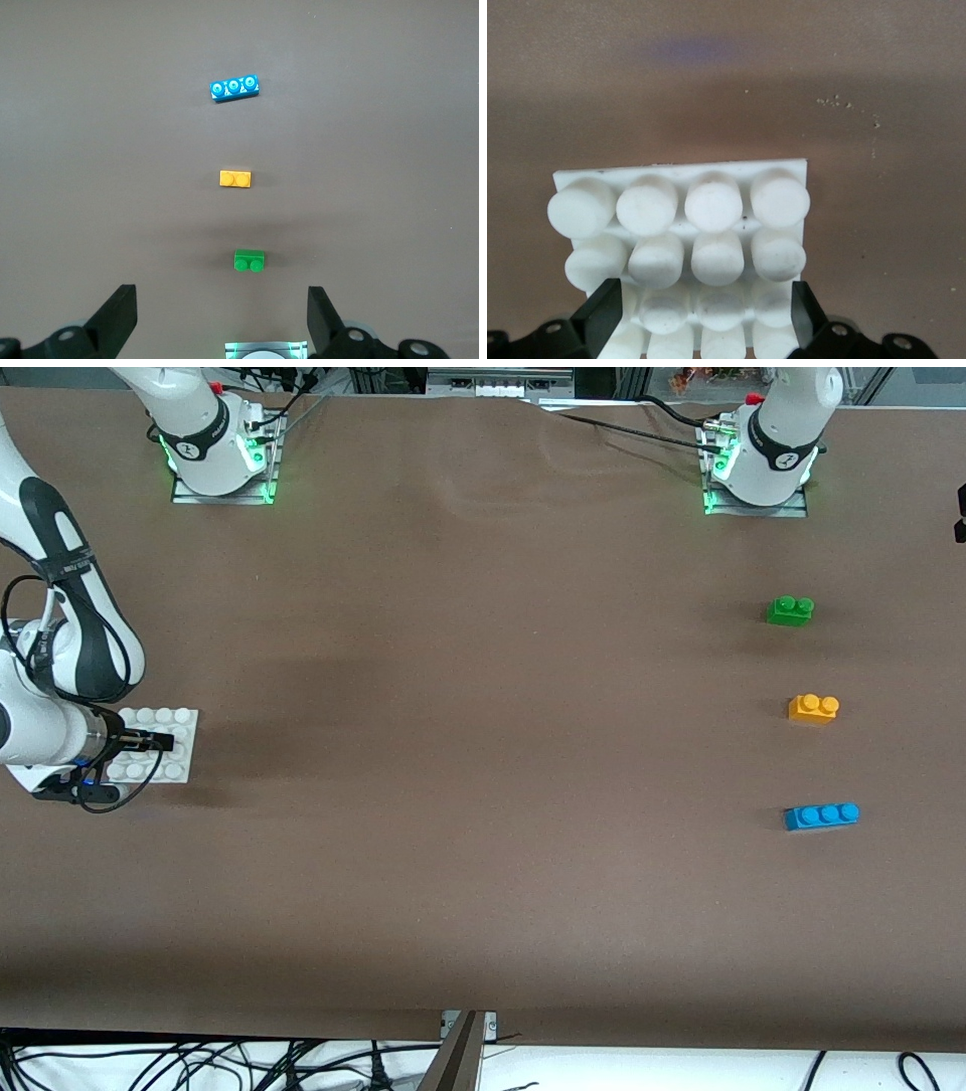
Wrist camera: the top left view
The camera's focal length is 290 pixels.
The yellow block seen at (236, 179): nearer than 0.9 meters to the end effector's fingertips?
yes

